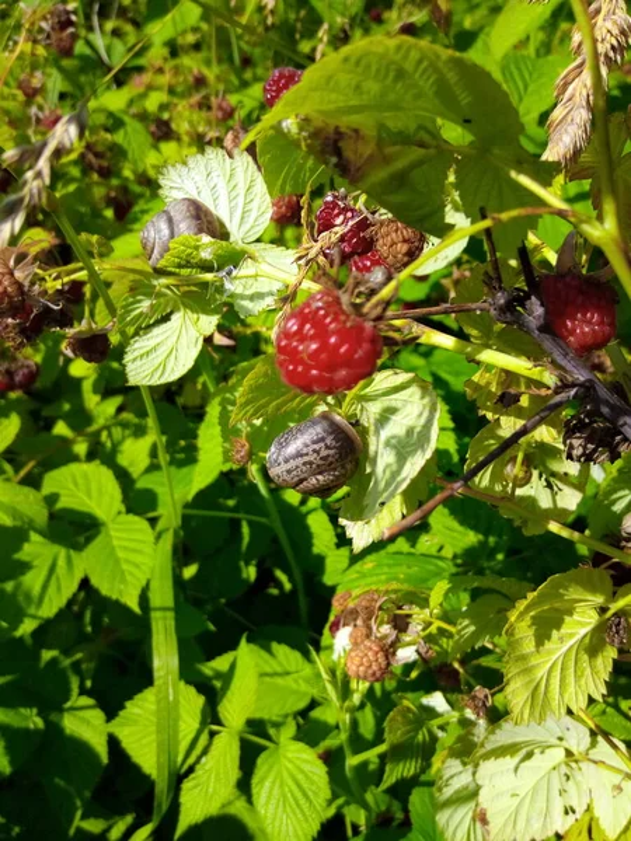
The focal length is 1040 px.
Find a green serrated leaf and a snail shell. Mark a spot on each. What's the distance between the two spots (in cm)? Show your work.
Green serrated leaf: at (558, 646), depth: about 24.3 cm
Snail shell: at (316, 456), depth: about 20.4 cm
Offset across the image: about 7.3 cm
Depth offset = 24.3 - 20.4 = 3.9 cm
Total distance = sqrt(offset across the image^2 + depth offset^2) = sqrt(7.3^2 + 3.9^2) = 8.3 cm
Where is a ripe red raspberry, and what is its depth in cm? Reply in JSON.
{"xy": [326, 346], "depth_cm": 17.5}
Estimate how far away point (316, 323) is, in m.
0.176
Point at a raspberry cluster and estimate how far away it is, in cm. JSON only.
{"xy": [368, 238], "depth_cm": 22.1}
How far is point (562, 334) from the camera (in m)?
0.191
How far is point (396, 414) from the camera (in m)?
0.207
